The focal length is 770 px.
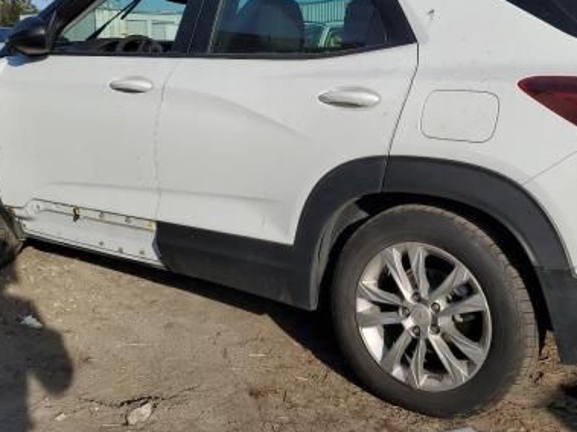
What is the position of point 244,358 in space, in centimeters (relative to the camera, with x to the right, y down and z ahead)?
(-20, 64, 356)

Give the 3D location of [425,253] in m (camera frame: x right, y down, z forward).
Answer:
(0.50, 0.14, 2.82)

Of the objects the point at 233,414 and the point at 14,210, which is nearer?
the point at 233,414

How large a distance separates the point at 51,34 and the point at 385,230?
2.06 m

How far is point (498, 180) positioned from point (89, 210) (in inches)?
82.5

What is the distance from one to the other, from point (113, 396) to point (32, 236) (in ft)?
4.52

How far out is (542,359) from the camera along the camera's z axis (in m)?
3.51

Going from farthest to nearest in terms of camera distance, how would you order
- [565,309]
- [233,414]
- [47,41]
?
[47,41] > [233,414] > [565,309]

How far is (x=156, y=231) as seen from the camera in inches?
140

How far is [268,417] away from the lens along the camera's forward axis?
3.04m

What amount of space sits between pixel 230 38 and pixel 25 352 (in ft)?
5.54

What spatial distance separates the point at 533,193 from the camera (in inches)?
99.4

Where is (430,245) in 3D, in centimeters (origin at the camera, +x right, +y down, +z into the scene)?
(52, 11, 279)

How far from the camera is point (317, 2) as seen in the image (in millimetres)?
3198

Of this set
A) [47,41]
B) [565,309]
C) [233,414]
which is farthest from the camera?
[47,41]

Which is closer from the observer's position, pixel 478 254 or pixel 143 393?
pixel 478 254

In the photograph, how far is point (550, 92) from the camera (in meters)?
2.48

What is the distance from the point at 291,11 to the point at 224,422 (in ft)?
5.57

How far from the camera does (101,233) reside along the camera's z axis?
12.5 feet

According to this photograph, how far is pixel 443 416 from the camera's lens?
115 inches

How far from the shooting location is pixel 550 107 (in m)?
2.48

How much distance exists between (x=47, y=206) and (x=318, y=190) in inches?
66.1

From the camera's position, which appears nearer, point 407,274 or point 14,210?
point 407,274
